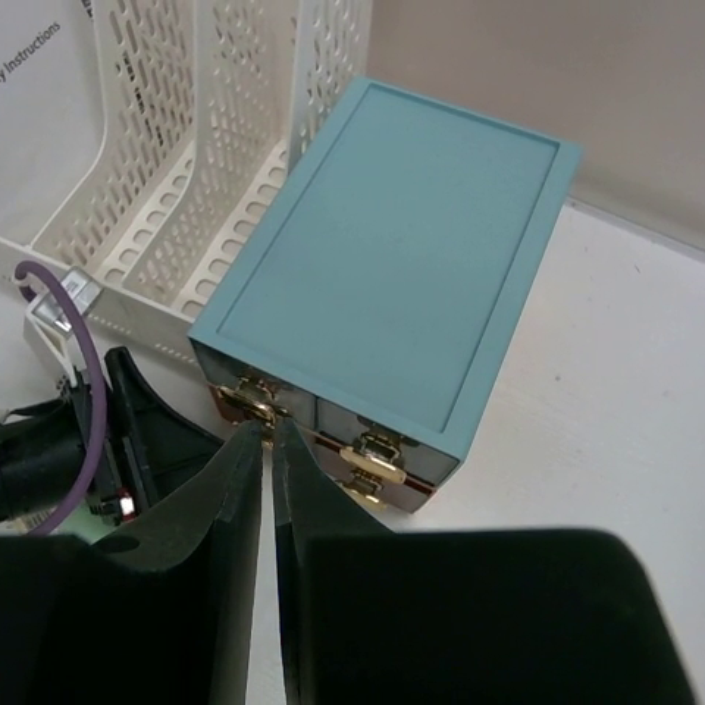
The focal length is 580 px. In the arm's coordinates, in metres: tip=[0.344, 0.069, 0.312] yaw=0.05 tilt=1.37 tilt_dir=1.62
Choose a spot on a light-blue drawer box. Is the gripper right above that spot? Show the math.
Light-blue drawer box: at (372, 294)
Going straight down, the gripper lands at: (291, 582)
Error right in the picture ≈ 0.051 m
Error up in the picture ≈ 0.134 m
Picture right, in the arm's axes = (cos(yaw), sin(yaw)) = (cos(0.05), sin(0.05)) = (0.999, 0.050)
Picture up, in the arm's axes = (-sin(yaw), cos(yaw)) = (-0.050, 0.999)
Move = error right × picture right + error up × picture up = 0.051 × (0.999, 0.050) + 0.134 × (-0.050, 0.999) = (0.044, 0.136) m
New position = tip + move = (0.344, 0.069) + (0.044, 0.136) = (0.388, 0.205) m
Distance to move = √(0.044² + 0.136²) = 0.143 m
Lined up (within 0.02 m)? 0.143 ≥ 0.02, so no
